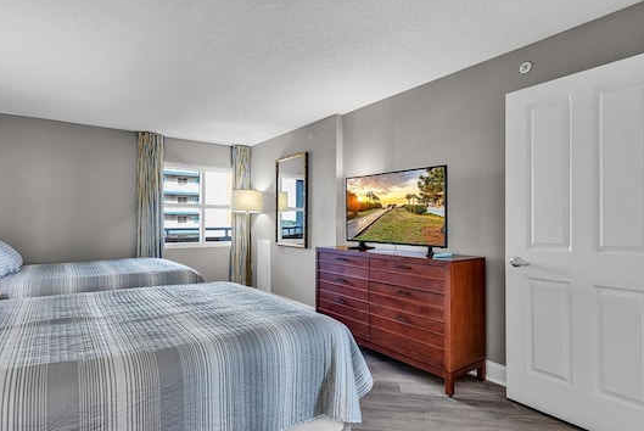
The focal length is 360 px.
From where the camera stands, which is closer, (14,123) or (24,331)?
(24,331)

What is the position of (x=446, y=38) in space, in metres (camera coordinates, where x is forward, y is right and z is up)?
(2.58, 0.85, 1.22)

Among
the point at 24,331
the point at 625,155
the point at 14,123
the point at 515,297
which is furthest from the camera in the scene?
the point at 14,123

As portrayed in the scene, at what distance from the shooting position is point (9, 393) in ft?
3.54

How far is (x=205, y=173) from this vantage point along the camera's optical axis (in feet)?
18.7

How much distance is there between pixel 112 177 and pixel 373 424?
4.49m

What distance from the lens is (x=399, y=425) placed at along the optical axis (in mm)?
2192

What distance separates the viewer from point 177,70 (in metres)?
2.99

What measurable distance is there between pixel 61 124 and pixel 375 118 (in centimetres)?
393

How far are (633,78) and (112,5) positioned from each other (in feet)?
9.62

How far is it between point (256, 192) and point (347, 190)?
198 cm

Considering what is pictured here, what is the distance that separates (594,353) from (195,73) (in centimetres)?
345

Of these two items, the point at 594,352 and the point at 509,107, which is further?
the point at 509,107

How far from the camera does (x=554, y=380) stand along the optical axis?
228 centimetres

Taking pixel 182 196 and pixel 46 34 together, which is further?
pixel 182 196

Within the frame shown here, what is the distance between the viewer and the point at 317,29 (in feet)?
7.95

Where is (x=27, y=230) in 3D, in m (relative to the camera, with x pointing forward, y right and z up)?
(4.22, -3.60, -0.19)

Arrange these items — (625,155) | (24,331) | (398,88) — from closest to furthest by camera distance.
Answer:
1. (24,331)
2. (625,155)
3. (398,88)

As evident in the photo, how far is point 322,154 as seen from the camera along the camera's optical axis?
14.9ft

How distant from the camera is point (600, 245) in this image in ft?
6.98

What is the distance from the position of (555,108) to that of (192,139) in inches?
184

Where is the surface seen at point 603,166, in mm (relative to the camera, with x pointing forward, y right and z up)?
(2122, 1578, 275)

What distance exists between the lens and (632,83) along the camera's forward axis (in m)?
2.04
